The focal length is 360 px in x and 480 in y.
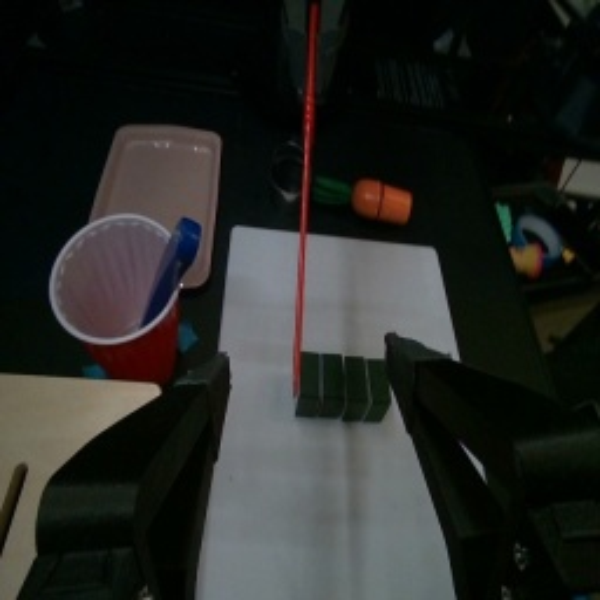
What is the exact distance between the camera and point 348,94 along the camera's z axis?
0.648 metres

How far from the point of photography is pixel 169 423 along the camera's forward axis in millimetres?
94

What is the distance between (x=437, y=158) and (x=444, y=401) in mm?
582

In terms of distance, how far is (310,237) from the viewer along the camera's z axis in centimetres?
50.2

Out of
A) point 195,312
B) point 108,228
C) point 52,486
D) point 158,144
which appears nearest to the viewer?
point 52,486

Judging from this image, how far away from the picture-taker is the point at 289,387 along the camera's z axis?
40.3 cm

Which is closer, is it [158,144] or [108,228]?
[108,228]

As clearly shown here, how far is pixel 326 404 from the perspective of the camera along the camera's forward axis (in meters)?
0.366

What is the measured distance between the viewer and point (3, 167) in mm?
495

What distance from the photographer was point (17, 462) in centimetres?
22.4

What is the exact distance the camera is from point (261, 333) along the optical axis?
42.8 cm

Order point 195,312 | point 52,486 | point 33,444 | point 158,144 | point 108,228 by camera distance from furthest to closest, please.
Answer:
point 158,144
point 195,312
point 108,228
point 33,444
point 52,486

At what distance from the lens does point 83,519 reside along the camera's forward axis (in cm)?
6.9

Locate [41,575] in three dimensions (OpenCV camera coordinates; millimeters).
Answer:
(-49, 38, 67)

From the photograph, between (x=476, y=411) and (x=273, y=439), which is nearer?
(x=476, y=411)

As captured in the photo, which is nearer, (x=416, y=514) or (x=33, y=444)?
(x=33, y=444)

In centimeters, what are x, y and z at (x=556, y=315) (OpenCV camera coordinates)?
(56.3, 1.4, 78.6)

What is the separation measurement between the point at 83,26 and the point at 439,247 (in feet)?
2.264

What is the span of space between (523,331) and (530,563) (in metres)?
0.471

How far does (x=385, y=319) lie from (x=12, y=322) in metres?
0.432

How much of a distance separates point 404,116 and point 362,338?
0.369 metres

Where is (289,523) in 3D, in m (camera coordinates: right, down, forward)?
(-0.011, 0.155, 0.343)

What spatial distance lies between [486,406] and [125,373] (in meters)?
0.303
